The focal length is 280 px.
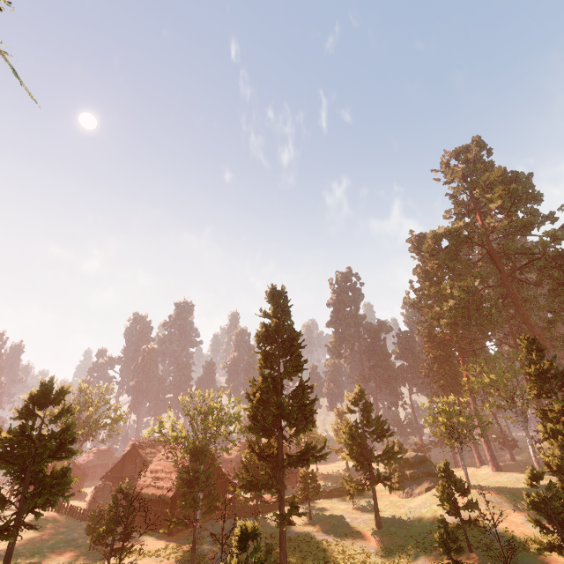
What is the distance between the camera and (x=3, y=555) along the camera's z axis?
2603 centimetres

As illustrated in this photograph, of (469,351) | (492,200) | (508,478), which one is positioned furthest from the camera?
(469,351)

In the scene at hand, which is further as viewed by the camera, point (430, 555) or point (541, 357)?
point (541, 357)

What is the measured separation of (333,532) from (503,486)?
21075mm

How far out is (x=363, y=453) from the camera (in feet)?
109

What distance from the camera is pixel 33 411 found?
18359mm

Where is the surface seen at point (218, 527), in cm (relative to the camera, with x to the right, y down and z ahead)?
(-694, 2703, 3106)

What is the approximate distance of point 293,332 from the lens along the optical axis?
2778 centimetres

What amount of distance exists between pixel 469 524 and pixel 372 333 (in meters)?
57.1

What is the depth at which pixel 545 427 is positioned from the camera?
941 inches

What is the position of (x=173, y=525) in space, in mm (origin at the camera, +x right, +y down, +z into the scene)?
(-9057, 20278, 23469)

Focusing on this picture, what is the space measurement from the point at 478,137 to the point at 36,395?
74218 mm

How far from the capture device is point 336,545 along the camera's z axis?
88.1 feet

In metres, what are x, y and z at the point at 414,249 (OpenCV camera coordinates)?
(26.50, -6.43, 56.34)

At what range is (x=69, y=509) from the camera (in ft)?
121

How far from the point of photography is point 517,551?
70.9 ft

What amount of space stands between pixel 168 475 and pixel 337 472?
34.9 m

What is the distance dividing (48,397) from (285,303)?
65.0ft

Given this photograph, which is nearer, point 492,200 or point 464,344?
point 492,200

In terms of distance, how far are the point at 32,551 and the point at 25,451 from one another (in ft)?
59.1

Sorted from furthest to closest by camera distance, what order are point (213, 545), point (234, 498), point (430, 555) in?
1. point (234, 498)
2. point (213, 545)
3. point (430, 555)

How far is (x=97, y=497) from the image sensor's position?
39.9 m

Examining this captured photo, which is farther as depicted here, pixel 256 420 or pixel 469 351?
pixel 469 351
